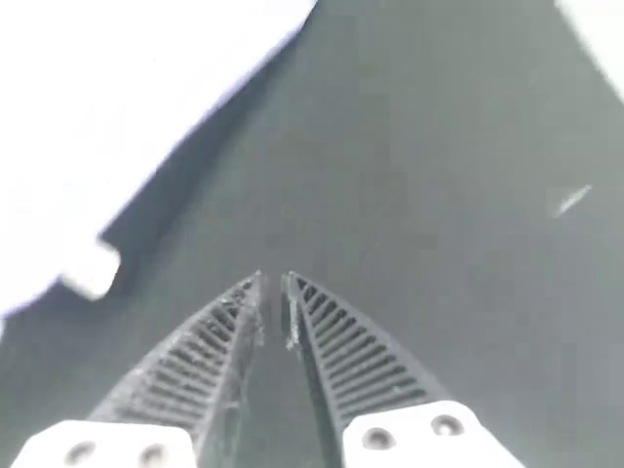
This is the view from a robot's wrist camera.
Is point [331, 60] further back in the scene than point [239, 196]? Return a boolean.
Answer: true
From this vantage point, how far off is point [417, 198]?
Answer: 249 mm
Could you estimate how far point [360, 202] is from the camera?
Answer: 231 mm
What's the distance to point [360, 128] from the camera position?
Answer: 242 mm
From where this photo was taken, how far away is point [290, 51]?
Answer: 232 mm
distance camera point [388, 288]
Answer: 226 mm
